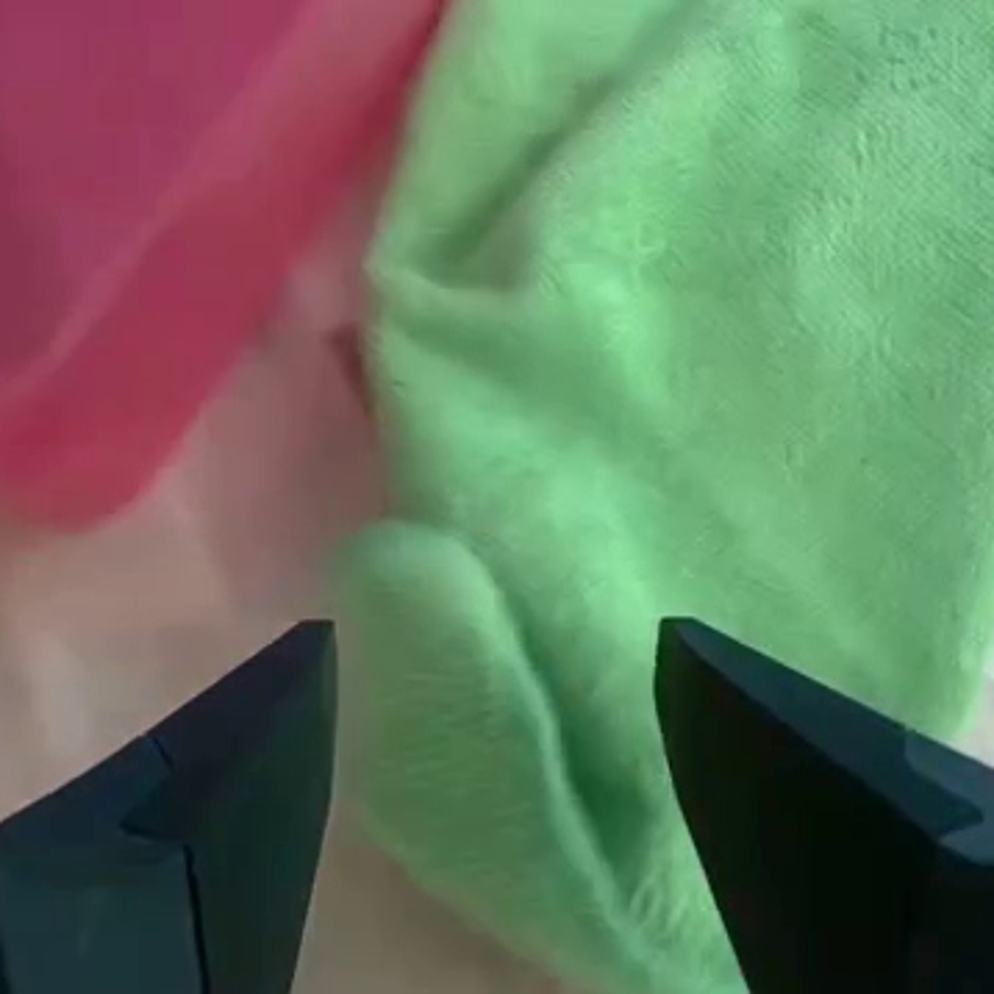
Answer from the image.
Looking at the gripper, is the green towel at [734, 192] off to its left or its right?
right

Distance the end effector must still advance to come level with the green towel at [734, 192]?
approximately 0.115 metres

